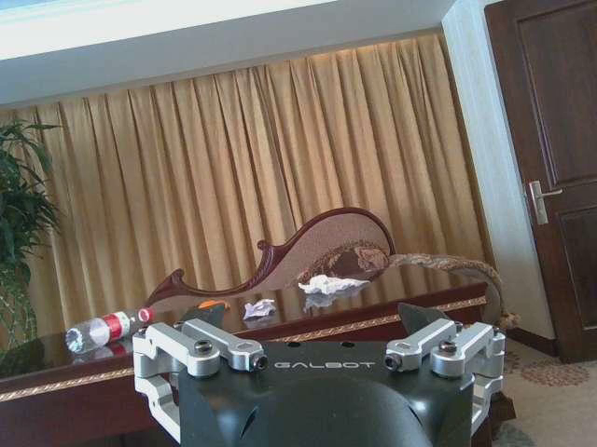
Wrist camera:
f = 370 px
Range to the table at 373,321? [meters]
0.707 m.
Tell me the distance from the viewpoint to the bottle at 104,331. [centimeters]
79.0 cm.
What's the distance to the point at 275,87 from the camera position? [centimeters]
292.8 cm.
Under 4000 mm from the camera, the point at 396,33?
Yes.
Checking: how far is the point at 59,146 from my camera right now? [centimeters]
282.6 cm.
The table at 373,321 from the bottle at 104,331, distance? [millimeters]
576 mm.
